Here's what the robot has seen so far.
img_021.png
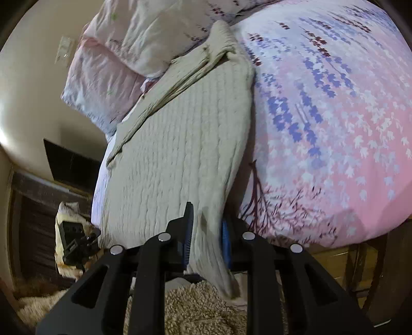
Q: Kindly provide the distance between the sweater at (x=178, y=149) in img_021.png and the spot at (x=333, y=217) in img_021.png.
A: Approximately 17.6 cm.
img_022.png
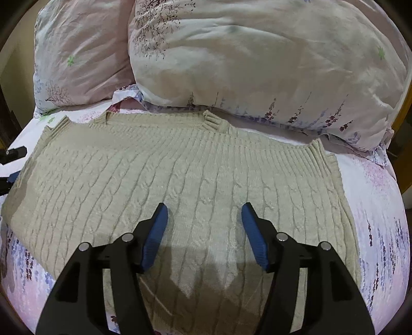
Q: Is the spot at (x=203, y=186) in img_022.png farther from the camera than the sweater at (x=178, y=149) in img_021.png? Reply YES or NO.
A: NO.
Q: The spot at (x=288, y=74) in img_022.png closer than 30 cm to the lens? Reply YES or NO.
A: YES.
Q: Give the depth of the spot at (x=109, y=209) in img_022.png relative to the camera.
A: Approximately 10.6 cm.
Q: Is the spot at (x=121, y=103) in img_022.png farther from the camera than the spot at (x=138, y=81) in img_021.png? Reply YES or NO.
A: NO.
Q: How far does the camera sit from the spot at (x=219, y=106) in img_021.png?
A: Approximately 16.7 cm.
